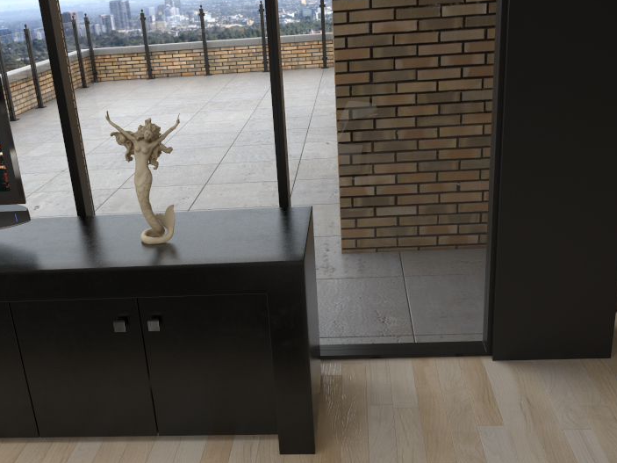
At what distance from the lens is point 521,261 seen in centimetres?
317

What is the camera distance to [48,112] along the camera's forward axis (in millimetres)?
3181

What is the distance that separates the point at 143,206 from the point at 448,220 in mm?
1270

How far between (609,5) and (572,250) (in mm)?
911

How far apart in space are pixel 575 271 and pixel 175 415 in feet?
5.55

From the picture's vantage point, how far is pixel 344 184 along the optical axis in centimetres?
322

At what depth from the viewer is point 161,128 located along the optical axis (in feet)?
10.4

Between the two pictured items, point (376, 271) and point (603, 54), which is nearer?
point (603, 54)

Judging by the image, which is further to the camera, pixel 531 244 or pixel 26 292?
pixel 531 244

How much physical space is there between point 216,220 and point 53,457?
1.07 meters

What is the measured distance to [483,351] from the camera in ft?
11.0

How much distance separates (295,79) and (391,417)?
1.36 metres

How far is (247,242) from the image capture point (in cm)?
268

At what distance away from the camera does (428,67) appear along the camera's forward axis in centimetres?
306

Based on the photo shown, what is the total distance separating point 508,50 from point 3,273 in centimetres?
195

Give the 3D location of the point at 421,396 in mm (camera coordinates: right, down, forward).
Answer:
(453, 658, 3062)

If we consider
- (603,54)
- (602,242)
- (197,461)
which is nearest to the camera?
(197,461)

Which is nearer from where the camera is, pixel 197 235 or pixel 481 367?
pixel 197 235

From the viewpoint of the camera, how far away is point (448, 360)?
334 cm

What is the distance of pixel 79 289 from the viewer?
8.38 ft

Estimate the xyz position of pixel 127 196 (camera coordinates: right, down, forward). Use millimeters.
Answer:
(-763, -147, 3276)

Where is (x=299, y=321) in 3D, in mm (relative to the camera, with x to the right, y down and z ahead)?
(-29, 300, 2552)

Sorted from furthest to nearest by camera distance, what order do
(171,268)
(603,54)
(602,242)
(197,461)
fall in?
1. (602,242)
2. (603,54)
3. (197,461)
4. (171,268)
